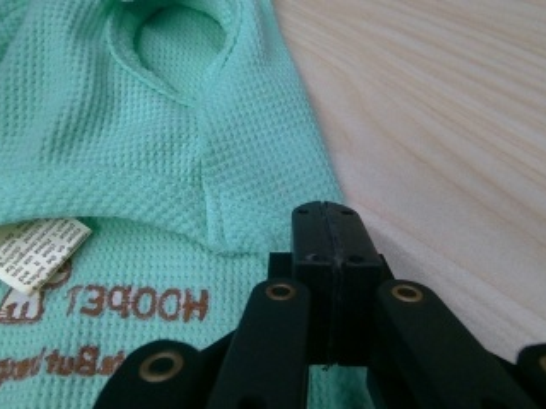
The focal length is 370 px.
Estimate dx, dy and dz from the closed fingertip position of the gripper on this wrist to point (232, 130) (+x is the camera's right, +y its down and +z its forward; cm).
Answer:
(-2.4, -2.9, 0.0)

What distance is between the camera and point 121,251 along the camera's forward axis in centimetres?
9.8

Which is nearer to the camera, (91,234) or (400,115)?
(91,234)

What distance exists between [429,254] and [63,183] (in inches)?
4.21

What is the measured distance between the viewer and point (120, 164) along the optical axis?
107mm

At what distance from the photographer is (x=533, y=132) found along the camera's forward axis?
4.97 inches

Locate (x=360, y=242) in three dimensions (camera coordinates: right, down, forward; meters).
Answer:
(0.019, 0.008, 0.078)

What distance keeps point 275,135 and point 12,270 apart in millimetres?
79

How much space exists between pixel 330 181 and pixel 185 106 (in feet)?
0.181

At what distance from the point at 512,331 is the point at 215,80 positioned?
12.1cm

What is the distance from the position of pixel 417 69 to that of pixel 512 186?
0.190ft

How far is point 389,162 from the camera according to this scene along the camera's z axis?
0.128 m

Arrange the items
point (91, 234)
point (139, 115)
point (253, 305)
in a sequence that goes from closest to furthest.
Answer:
1. point (253, 305)
2. point (91, 234)
3. point (139, 115)

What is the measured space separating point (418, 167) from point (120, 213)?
0.095 m

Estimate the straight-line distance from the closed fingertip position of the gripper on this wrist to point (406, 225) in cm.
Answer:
3.1

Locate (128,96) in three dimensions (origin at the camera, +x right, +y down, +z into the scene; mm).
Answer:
(-50, -38, 129)

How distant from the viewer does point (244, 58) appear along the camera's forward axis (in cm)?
13.4

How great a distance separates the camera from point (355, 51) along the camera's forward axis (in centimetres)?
15.1

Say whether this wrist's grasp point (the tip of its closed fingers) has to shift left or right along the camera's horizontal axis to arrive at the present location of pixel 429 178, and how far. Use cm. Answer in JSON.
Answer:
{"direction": "right", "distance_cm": 4.0}

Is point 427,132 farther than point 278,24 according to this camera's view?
No

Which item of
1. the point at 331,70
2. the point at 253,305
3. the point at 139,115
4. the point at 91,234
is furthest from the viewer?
the point at 331,70

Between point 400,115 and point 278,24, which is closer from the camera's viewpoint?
point 400,115

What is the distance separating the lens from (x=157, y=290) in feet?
0.305

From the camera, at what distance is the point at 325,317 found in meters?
0.073

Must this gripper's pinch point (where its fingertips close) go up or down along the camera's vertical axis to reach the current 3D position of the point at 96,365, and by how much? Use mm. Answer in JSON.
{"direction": "down", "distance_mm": 31}

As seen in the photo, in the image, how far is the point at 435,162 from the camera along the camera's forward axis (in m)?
0.126

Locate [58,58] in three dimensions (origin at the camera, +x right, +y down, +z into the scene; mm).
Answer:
(-73, -50, 128)
